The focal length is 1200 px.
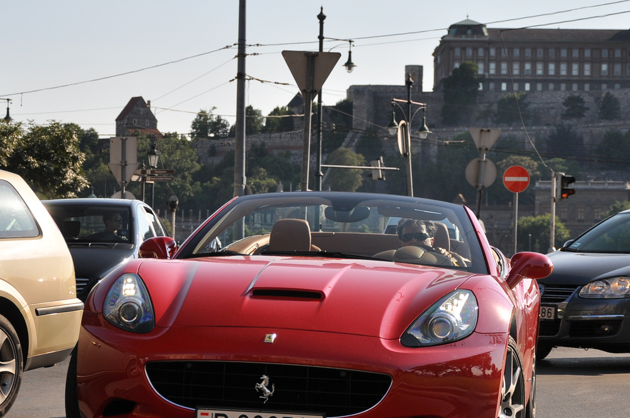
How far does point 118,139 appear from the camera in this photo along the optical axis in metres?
22.3

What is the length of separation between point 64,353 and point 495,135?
15694 millimetres

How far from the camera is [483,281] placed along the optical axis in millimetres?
5115

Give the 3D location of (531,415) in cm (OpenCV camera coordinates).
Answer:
(122, 117, 685)

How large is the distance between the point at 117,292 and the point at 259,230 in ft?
4.35

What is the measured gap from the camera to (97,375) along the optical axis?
467 cm

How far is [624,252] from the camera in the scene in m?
11.1

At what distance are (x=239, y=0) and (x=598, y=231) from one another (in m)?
15.0

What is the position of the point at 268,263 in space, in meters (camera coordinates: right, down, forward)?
(-0.20, 0.24, 5.30)

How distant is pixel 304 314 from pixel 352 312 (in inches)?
7.5

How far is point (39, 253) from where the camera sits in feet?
23.1

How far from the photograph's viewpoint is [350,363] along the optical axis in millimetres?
4469

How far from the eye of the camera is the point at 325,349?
450 centimetres

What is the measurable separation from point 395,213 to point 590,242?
601cm

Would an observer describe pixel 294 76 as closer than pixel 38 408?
No

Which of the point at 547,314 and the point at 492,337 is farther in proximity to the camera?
the point at 547,314

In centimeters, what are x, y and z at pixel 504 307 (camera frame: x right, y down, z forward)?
(78, 41, 498)

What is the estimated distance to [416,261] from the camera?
18.2 feet

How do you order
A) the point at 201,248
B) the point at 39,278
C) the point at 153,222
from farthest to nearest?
the point at 153,222 > the point at 39,278 > the point at 201,248

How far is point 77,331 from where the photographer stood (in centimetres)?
747

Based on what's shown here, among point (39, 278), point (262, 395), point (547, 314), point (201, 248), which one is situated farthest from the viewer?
point (547, 314)

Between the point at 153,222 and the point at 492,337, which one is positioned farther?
the point at 153,222

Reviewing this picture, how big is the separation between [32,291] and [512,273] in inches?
110
